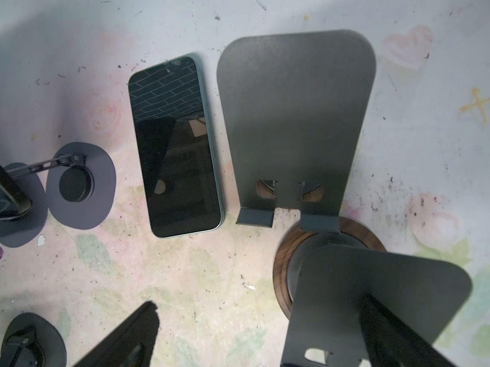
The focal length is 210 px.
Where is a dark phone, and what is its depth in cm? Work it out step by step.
Pixel: (174, 134)
Opposite edges: (162, 64), (189, 233)
Span in the image = √((189 - 162)² + (233 - 64)²) = 171 px
Actual span ≈ 14.7 cm
Distance from the camera = focal length · actual span / span in the image = 210 · 14.7 / 171 = 18.1 cm
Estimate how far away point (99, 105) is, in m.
0.211
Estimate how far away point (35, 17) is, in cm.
22.5
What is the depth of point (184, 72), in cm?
18.5
